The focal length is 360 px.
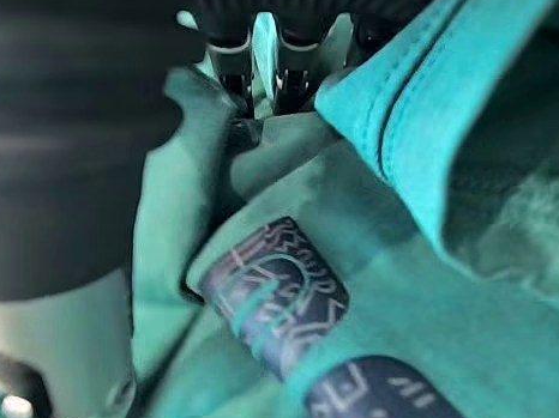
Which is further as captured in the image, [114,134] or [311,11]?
[311,11]

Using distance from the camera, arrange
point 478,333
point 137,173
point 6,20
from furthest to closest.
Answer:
point 478,333 → point 137,173 → point 6,20

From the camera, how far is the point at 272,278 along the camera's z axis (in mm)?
82

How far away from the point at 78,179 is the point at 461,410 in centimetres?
8.8

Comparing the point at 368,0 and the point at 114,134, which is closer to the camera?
the point at 114,134

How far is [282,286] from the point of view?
8.2cm

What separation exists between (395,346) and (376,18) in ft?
0.25

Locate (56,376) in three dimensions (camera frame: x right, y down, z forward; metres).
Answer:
(-0.043, 0.033, 0.069)

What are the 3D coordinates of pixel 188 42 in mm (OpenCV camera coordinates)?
(-15, -27, 58)

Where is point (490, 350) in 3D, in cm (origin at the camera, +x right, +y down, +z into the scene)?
(4.9, 3.3, 8.5)

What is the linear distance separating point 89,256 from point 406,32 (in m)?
0.08

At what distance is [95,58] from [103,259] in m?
0.04

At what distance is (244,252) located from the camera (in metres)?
0.08

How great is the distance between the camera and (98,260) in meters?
0.06

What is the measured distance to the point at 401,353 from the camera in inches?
3.29

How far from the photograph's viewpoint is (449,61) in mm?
68

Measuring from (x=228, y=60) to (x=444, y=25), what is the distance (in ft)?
0.22

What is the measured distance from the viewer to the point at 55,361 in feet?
0.22

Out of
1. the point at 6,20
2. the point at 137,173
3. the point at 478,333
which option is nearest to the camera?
the point at 6,20

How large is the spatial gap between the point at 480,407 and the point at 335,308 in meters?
0.04

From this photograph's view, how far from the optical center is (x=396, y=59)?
3.17 inches

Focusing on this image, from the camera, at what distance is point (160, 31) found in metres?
0.05

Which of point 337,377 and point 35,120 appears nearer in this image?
point 35,120
